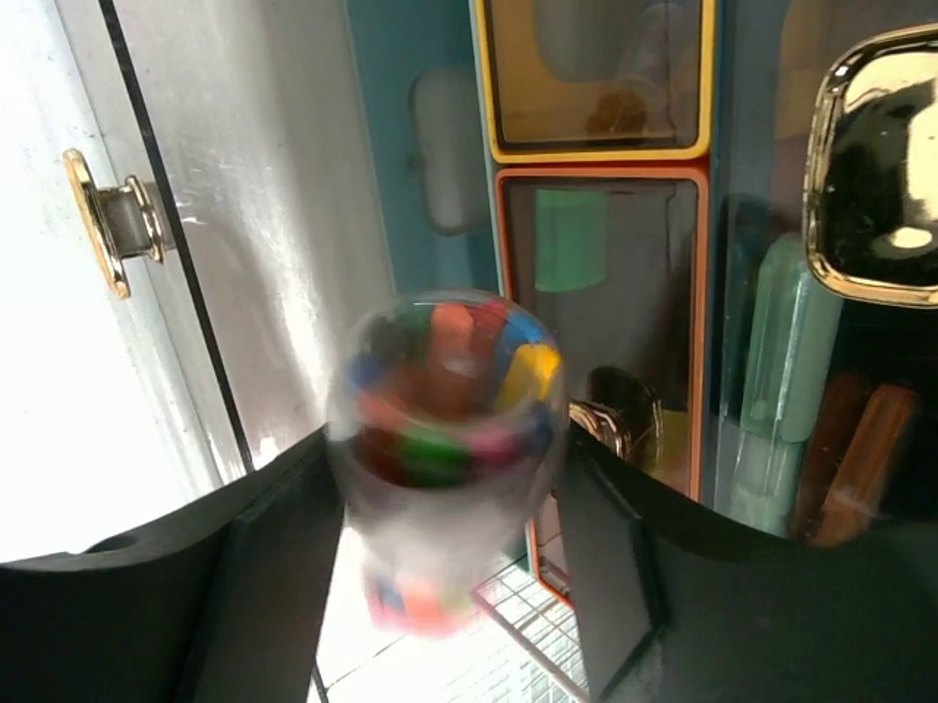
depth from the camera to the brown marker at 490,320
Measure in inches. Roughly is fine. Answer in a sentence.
I'd say 5 inches.
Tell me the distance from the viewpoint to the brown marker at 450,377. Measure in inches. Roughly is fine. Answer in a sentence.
It's about 5 inches away.
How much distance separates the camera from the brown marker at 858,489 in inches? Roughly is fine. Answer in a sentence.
I'd estimate 7 inches.
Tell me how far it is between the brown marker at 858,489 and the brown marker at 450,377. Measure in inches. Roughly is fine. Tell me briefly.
Approximately 6 inches.
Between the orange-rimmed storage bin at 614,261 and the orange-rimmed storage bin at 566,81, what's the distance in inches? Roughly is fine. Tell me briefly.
2 inches or so.
